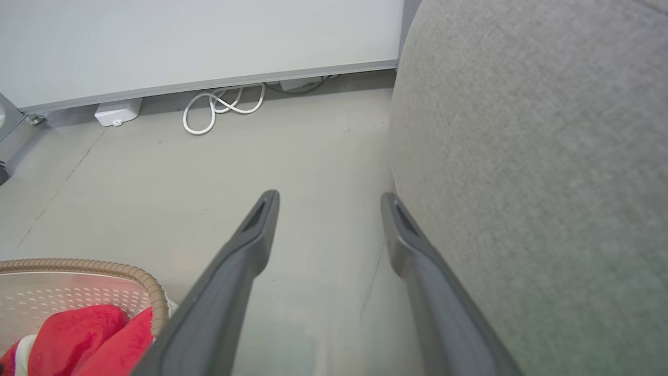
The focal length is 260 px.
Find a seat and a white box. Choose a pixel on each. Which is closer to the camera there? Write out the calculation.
Seat: at (522, 156), depth ≈ 10.0 cm
White box: at (118, 112), depth ≈ 61.4 cm
Compare the depths: 10.0 < 61.4
Answer: seat
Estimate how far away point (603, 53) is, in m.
0.078
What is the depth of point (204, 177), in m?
0.494
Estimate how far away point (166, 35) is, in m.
0.484
